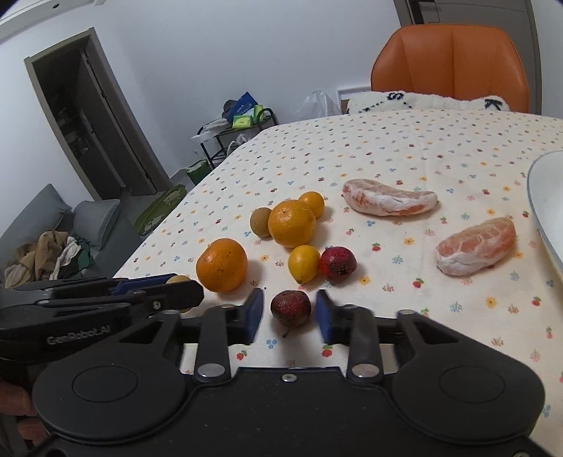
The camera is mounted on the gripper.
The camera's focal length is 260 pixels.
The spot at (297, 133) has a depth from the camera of 44 centimeters.
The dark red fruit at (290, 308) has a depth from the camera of 16 centimeters.
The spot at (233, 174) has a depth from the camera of 39 centimeters.
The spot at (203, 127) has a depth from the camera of 199 centimeters.
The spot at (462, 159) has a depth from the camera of 24 centimeters.
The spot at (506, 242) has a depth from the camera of 13 centimeters.
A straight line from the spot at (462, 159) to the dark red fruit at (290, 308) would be 24 centimeters long.
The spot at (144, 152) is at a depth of 234 centimeters.
